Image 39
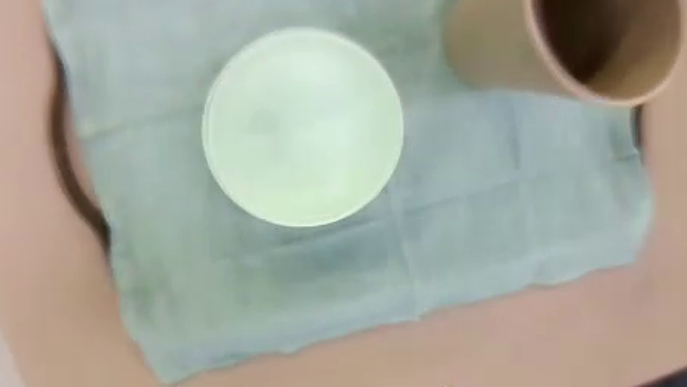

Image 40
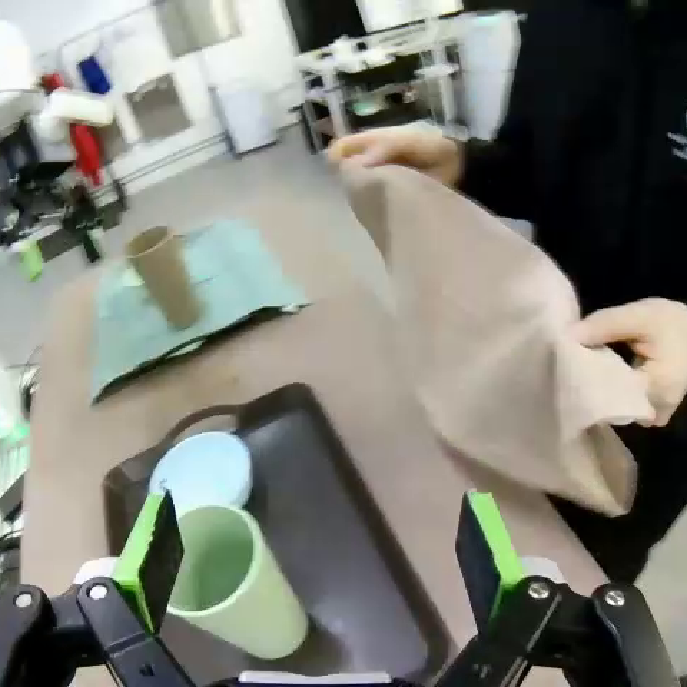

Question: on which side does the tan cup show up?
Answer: left

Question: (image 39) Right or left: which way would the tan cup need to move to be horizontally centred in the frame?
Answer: left

